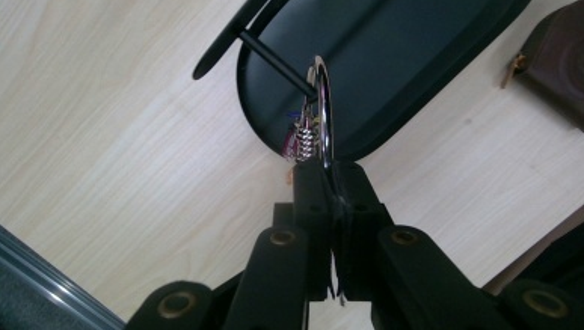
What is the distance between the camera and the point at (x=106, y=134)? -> 31.2 centimeters
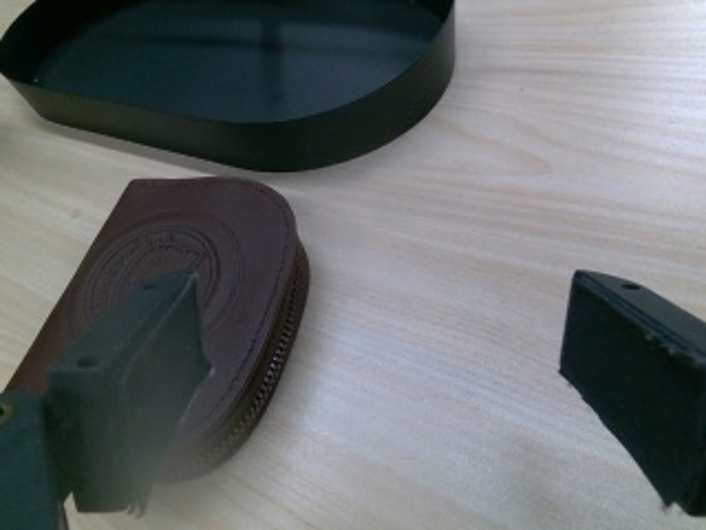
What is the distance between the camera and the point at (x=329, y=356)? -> 16.8 centimeters
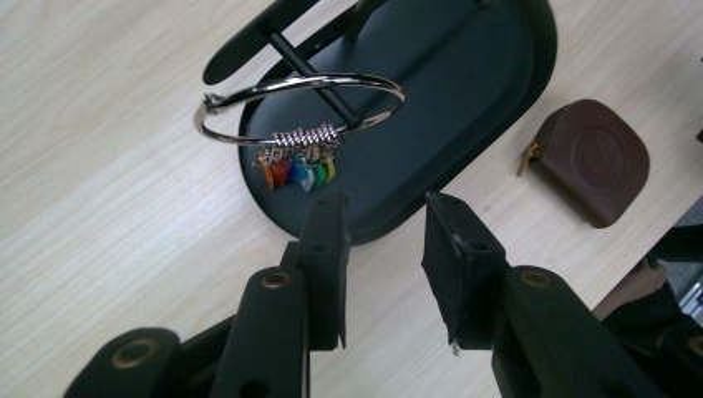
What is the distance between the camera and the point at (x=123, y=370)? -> 5.0 centimeters
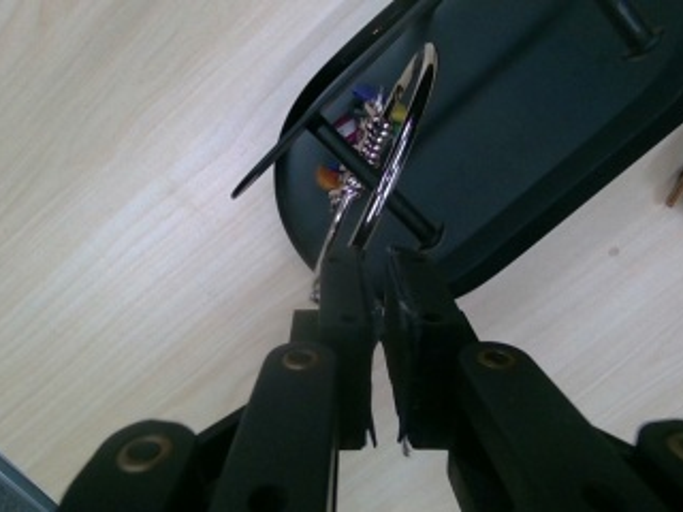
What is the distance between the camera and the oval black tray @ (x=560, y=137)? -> 28.4 centimeters
